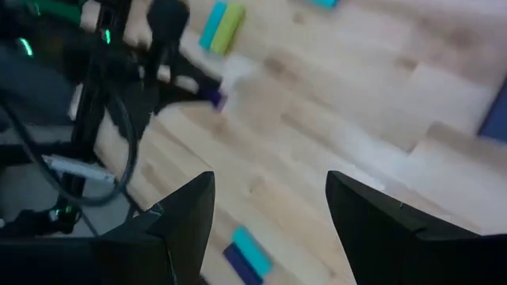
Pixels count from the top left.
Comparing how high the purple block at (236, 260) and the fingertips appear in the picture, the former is lower.
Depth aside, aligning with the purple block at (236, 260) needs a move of 36 millimeters to the left and 257 millimeters down.
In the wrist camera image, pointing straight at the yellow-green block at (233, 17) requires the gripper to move up.
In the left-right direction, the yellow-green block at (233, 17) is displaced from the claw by 39 millimeters to the left.
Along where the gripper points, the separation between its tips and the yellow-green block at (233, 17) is 317 millimeters.
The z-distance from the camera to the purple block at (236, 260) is 398 millimeters.
